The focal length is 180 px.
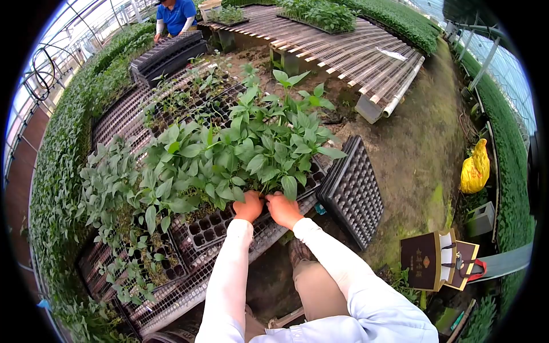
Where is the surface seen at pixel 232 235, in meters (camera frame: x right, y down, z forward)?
(-0.104, 0.147, 0.407)

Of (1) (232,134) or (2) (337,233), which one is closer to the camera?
(1) (232,134)

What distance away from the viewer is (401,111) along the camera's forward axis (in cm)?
126.8

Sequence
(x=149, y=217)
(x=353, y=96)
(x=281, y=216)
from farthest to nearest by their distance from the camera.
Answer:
(x=353, y=96)
(x=281, y=216)
(x=149, y=217)

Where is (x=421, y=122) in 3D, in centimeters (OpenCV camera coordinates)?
(150.5, -54.5, 127.4)

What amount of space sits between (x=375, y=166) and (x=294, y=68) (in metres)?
1.116

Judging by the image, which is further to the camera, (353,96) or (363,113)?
(353,96)

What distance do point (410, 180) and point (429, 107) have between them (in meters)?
1.356

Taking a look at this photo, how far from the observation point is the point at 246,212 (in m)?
0.460

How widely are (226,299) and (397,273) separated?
99.2 centimetres

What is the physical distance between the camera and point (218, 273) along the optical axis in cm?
32.2

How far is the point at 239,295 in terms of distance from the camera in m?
0.296

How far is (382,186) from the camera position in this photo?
3.173 ft

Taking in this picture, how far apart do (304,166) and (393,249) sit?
85.4 centimetres

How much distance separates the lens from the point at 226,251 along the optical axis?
1.203 feet

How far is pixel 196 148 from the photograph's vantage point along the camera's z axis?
41.7 centimetres

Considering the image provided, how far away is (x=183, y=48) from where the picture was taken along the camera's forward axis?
3.080 feet

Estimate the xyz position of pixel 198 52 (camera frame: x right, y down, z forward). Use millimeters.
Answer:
(-583, -938, 1008)

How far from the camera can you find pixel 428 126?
1.255m

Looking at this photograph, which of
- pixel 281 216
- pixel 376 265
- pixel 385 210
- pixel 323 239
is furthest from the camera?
pixel 385 210

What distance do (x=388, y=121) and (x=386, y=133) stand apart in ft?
0.542

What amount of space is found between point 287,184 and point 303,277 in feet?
0.797

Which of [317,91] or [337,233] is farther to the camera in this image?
[337,233]
